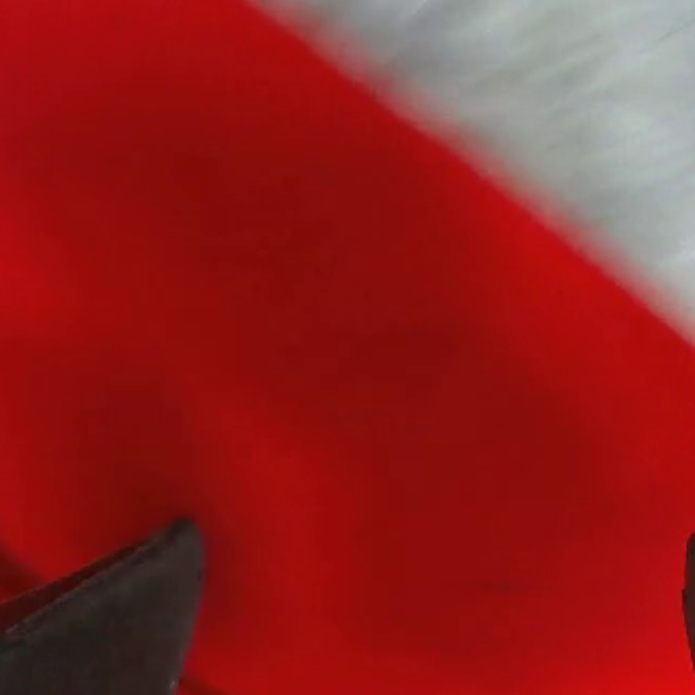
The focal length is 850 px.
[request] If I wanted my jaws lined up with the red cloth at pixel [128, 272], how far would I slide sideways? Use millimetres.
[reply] From here, 46 millimetres to the left.
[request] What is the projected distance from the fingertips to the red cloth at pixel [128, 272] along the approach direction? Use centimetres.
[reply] 1.8 centimetres from the fingertips.
